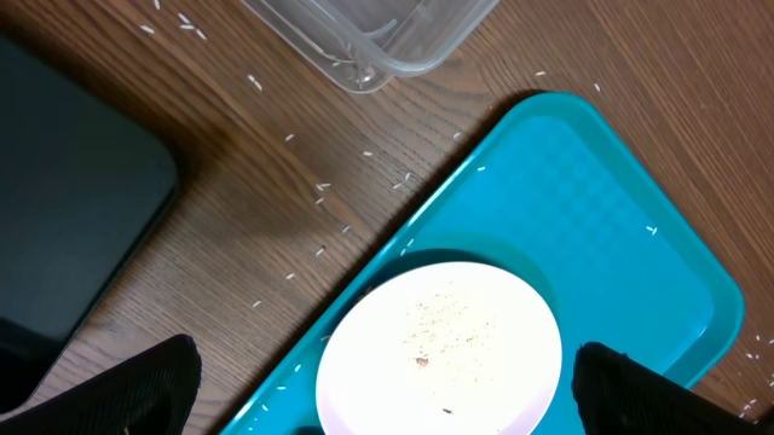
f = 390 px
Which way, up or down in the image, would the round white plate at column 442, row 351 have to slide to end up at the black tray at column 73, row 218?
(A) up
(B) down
(A) up
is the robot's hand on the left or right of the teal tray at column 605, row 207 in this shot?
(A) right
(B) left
(B) left
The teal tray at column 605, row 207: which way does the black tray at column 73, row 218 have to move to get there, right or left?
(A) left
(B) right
(B) right
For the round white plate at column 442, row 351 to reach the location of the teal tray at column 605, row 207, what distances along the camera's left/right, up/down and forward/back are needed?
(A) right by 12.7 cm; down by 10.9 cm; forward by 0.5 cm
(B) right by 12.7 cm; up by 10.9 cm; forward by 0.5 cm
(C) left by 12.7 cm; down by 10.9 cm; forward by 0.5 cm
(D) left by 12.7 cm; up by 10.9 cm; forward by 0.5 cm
(B) right by 12.7 cm; up by 10.9 cm; forward by 0.5 cm
